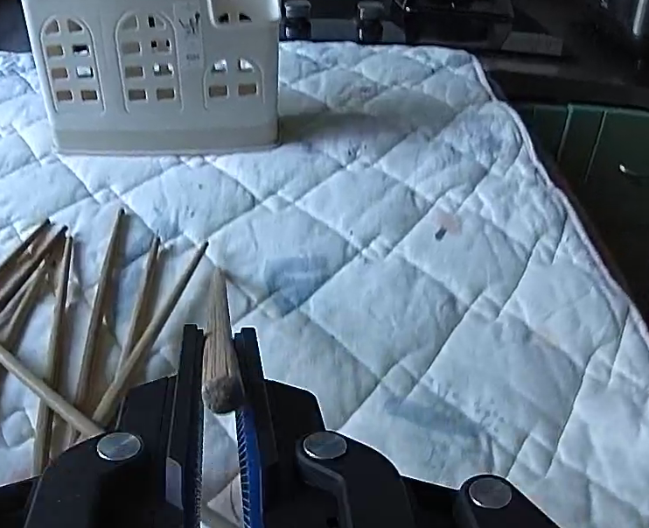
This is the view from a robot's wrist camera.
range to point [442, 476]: 23.0 cm.
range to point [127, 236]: 33.1 cm.
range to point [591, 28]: 86.2 cm.
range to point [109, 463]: 6.7 cm.
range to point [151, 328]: 26.9 cm.
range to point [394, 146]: 43.9 cm.
